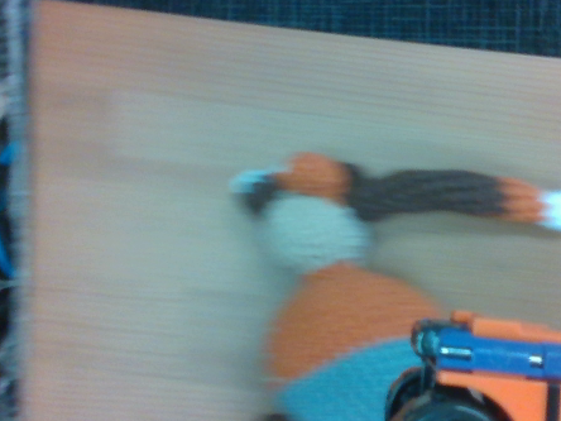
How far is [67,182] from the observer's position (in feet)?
1.16

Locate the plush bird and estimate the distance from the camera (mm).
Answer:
(330, 281), 320 mm

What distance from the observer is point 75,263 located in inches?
13.82

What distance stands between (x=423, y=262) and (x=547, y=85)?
0.320 ft

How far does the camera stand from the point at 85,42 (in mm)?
355

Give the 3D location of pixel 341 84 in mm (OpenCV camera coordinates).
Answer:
(28, -57, 344)

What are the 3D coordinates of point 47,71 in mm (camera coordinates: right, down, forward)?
(-105, -63, 356)

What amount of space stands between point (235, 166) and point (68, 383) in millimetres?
121

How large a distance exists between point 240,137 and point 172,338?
9.4 cm

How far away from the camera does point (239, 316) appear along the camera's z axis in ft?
1.12

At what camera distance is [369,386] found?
30.2 centimetres

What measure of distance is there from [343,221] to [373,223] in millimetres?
15

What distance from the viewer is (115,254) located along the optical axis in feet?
1.15

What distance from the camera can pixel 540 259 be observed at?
1.074ft

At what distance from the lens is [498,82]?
1.113 feet
